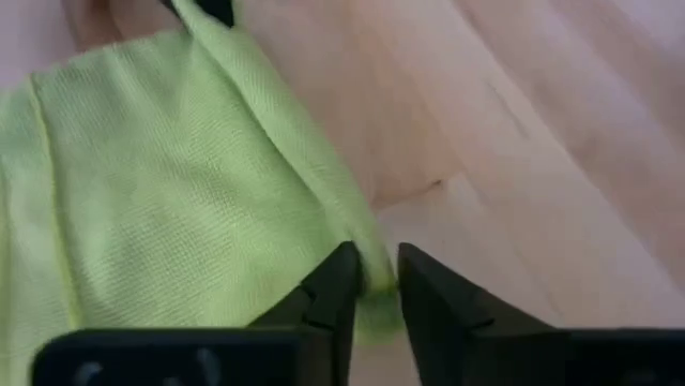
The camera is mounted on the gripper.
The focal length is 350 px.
Q: Estimate depth: pixel 475,243. Answer in m. Format: JSON
A: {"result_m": 0.146}
Q: In three-dimensional space, how far apart are pixel 148,196 and pixel 309,74 in m? Format: JSON
A: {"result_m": 0.094}
Q: Report the depth value at pixel 633,178. Answer in m. Format: JSON
A: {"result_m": 0.152}
Q: dist pixel 633,178 to pixel 475,243 in m? Format: JSON
A: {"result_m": 0.078}
Q: How much further from the camera does pixel 309,74 appear to be than pixel 255,195 in m? Format: JSON
A: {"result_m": 0.037}
Q: Measure pixel 101,280 to pixel 268,283, straight line. Answer in m. Format: JSON
A: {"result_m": 0.064}
